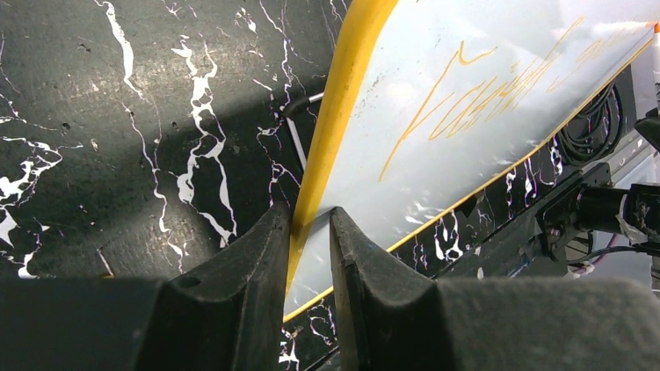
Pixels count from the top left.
<question>Where, right or left, would the whiteboard located at [469, 68] be in a top-bottom flipped copy of the picture?</question>
<answer>right</answer>
<question>If you guide a person facing the camera toward the whiteboard located at [469, 68] by clock directions, with 12 straight ahead, is it closer to 9 o'clock or 3 o'clock?</question>
<answer>9 o'clock</answer>
